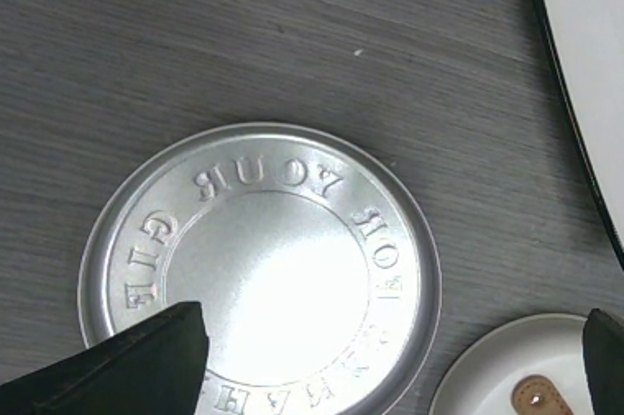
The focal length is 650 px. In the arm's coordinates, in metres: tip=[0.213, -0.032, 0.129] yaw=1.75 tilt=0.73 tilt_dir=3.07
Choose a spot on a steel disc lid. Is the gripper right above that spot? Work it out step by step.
Steel disc lid: at (268, 222)
Going straight down, the gripper lands at: (332, 236)
Error right in the image ≈ -0.025 m
Error up in the image ≈ 0.007 m
Image right, in the arm's axes = (cos(yaw), sin(yaw)) = (cos(1.75), sin(1.75)) = (-0.178, 0.984)
Image up, in the arm's axes = (-sin(yaw), cos(yaw)) = (-0.984, -0.178)
Move = error right * image right + error up * image up = -0.025 * (-0.178, 0.984) + 0.007 * (-0.984, -0.178) = (-0.002, -0.026) m
Target = tip + move = (0.213, -0.032) + (-0.002, -0.026) = (0.211, -0.058) m
Distance to move = sqrt((-0.002)^2 + (-0.026)^2) = 0.026 m
Lined up (within 0.02 m)? 0.026 >= 0.02, so no
